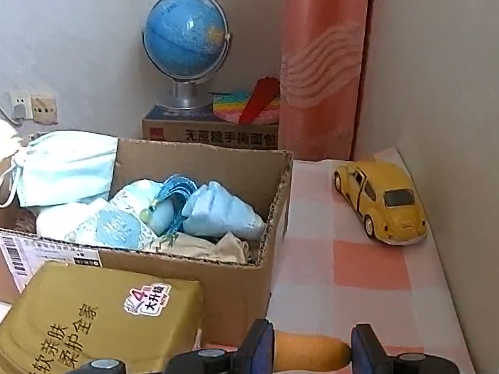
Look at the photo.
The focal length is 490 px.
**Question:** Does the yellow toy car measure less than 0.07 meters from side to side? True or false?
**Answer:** true

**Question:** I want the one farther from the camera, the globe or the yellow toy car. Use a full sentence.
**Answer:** As for the globe and the yellow toy car, the farther away is the globe.

